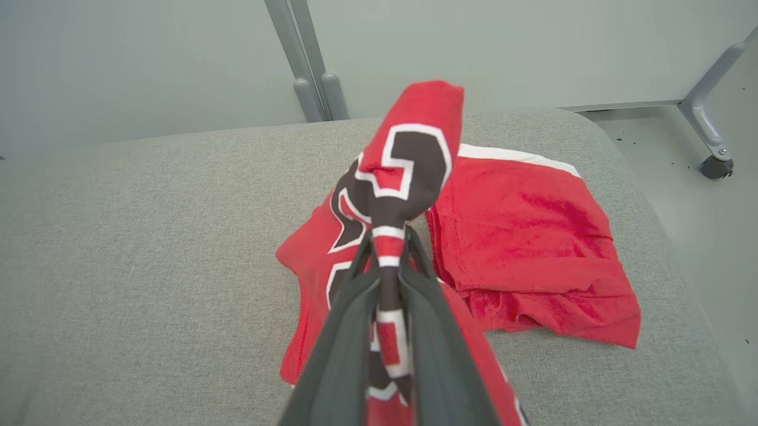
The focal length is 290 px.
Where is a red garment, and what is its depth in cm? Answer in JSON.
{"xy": [527, 262], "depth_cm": 22.2}
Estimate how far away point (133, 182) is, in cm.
36.3
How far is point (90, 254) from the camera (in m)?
0.31
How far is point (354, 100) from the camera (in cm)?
64.7
